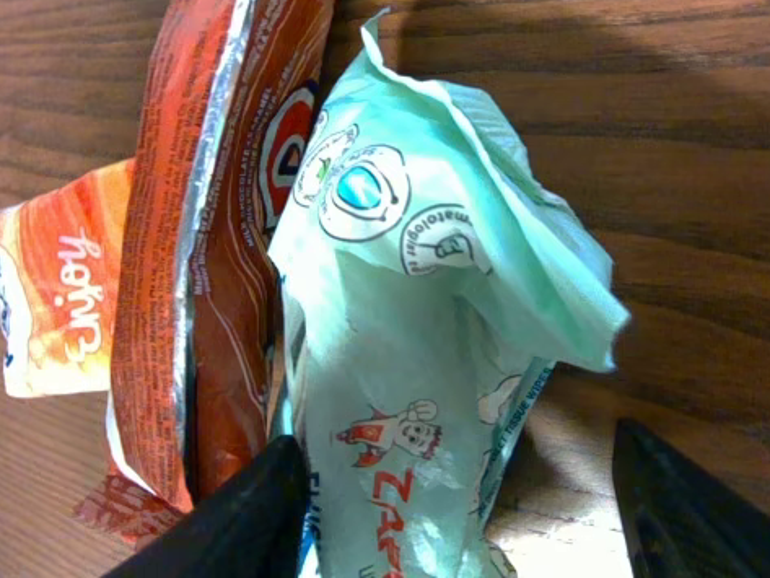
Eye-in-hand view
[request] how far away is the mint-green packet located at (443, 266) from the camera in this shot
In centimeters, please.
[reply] 7.4 cm
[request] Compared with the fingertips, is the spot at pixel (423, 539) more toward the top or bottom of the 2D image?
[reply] bottom
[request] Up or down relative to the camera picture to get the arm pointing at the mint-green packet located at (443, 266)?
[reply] up
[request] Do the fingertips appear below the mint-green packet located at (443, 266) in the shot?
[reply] yes
